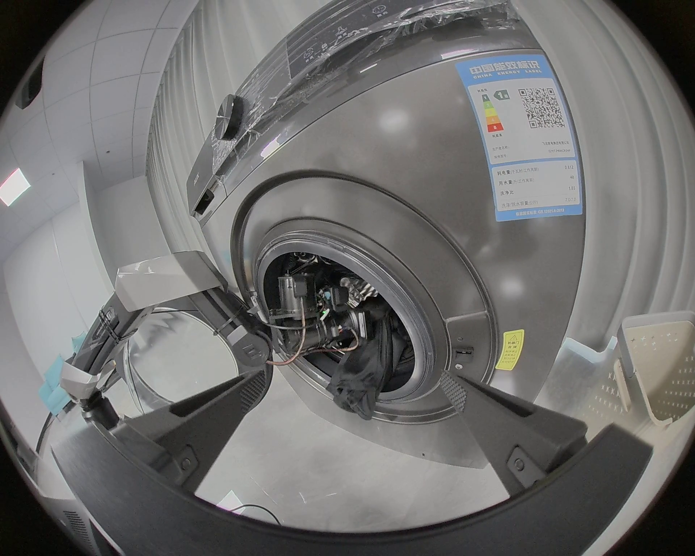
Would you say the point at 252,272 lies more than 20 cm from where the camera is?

yes

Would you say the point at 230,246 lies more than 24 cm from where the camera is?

yes

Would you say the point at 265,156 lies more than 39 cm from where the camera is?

no

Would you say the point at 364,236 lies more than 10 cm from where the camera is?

yes

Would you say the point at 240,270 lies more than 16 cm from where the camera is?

yes

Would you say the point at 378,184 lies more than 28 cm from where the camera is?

no

